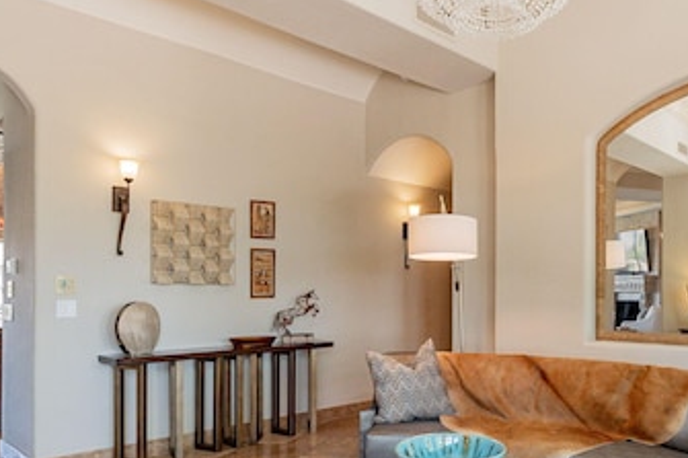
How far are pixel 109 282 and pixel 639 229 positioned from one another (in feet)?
12.9

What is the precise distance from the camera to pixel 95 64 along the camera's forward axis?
483cm

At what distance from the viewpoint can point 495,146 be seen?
15.6ft

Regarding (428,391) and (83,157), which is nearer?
(428,391)

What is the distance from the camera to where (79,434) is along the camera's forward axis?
14.6 feet

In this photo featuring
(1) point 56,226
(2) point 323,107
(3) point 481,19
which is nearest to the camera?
(3) point 481,19

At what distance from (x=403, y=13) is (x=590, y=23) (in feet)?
4.45

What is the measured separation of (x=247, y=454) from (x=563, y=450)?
8.89 ft

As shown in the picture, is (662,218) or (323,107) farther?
(323,107)

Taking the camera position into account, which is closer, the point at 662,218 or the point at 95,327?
the point at 662,218

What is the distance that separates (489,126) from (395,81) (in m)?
1.37

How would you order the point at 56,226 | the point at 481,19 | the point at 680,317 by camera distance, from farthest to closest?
the point at 56,226, the point at 680,317, the point at 481,19

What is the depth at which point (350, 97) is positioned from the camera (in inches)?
246

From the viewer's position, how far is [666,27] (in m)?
3.58

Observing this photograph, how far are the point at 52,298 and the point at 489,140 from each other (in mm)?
3568

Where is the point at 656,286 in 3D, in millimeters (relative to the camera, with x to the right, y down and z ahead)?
(2163, 387, 3578)

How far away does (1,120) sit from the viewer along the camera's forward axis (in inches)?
230

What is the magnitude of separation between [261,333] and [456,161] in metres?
2.40

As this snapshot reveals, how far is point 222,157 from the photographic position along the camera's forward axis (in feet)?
17.6

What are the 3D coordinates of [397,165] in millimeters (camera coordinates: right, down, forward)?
(642, -682, 6393)

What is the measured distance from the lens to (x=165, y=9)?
507 centimetres

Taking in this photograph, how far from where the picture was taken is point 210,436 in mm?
5034

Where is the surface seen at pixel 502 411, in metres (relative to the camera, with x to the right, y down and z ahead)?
(1.08, 1.24, 3.64)
